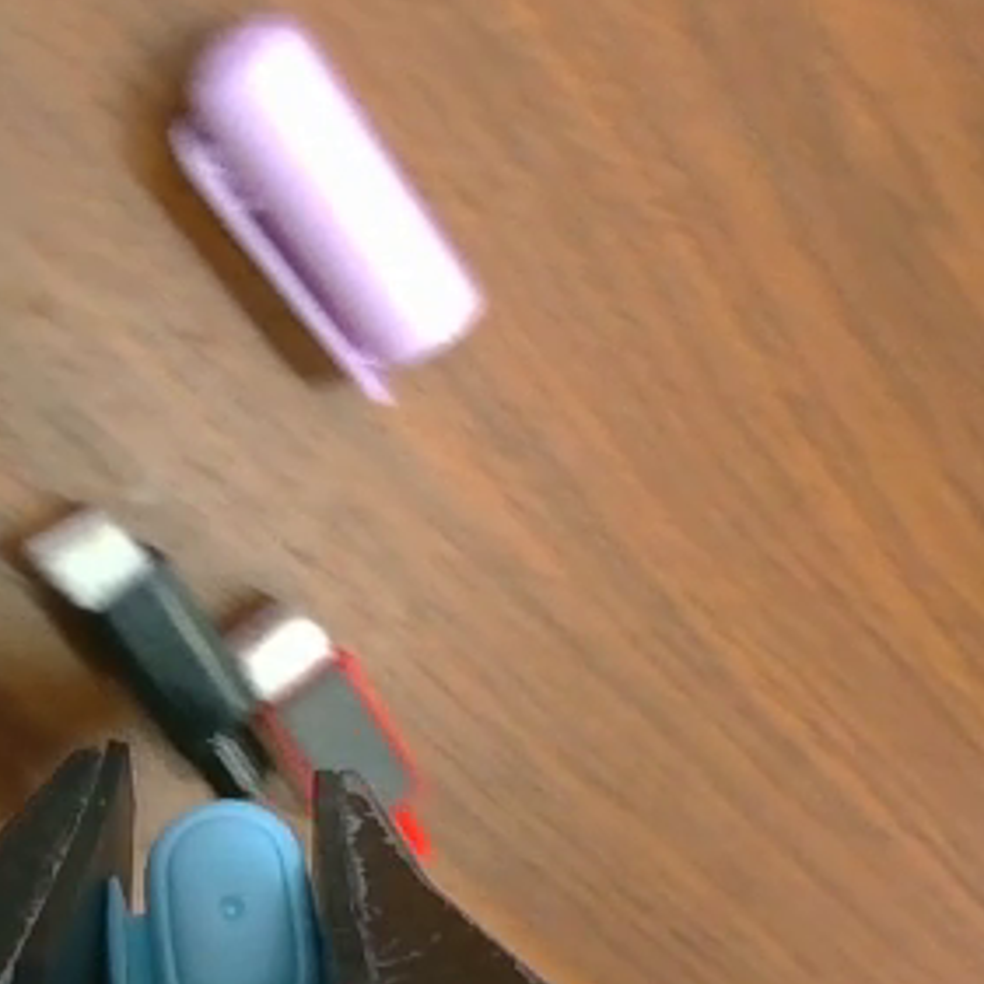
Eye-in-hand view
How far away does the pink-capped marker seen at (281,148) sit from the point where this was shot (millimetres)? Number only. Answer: 147
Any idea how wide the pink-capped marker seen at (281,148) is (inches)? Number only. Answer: 0.8
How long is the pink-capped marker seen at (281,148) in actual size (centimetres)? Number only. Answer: 4.1
